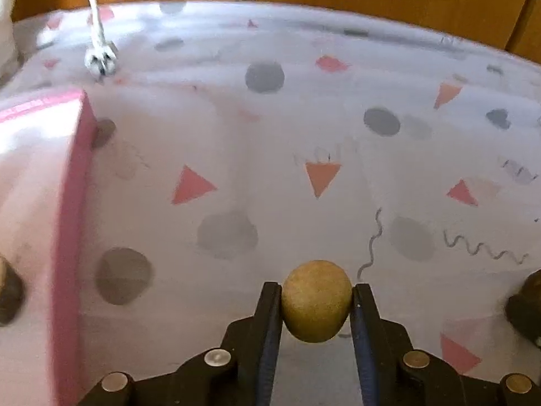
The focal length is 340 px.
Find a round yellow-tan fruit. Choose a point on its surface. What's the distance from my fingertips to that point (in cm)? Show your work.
Where the fingertips would meet: at (313, 290), depth ≈ 13.1 cm
Round yellow-tan fruit: at (316, 295), depth ≈ 10.7 cm
Forward = object depth - fingertip depth = 10.7 - 13.1 = -2.4 cm
Right of the fingertips ≈ 0.1 cm
Down from the fingertips ≈ -0.5 cm
Straight-line distance = √(forward² + right² + down²) = √((-2.4)² + 0.1² + (-0.5)²) = 2.5 cm
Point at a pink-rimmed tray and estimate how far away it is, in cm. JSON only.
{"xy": [31, 202], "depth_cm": 15.3}
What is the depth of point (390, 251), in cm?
18.6
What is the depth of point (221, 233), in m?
0.17
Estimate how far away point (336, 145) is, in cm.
23.7
